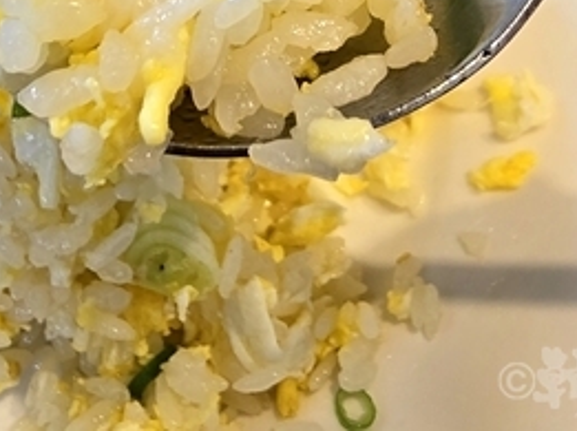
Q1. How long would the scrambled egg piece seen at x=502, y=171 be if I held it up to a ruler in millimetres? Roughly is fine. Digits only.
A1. 10

